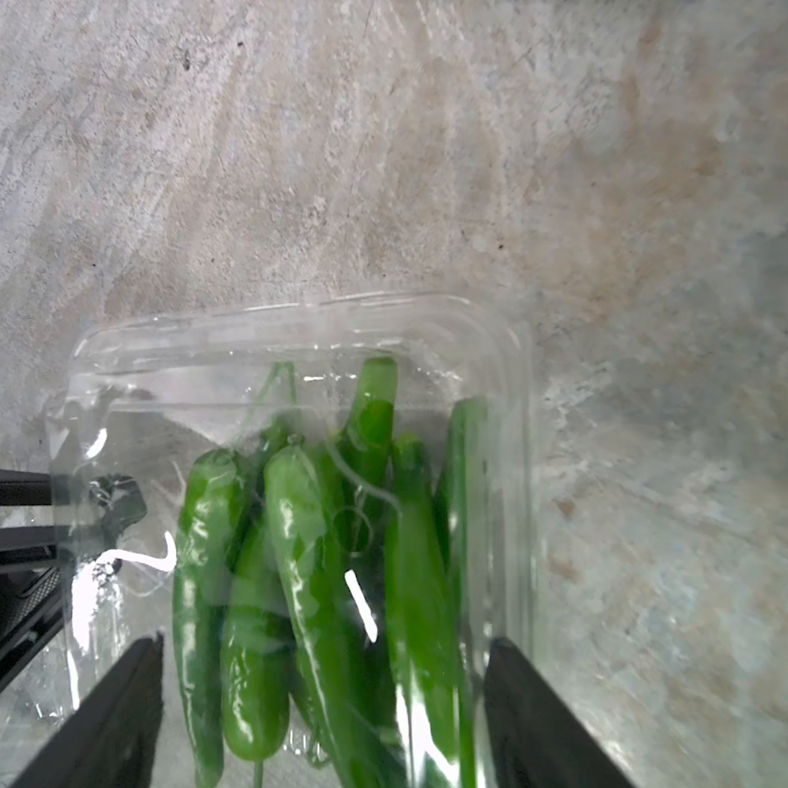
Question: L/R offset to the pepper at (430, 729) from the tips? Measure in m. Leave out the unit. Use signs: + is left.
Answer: -0.018

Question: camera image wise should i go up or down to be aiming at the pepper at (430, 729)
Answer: down

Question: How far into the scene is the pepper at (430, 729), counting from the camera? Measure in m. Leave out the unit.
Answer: 0.101

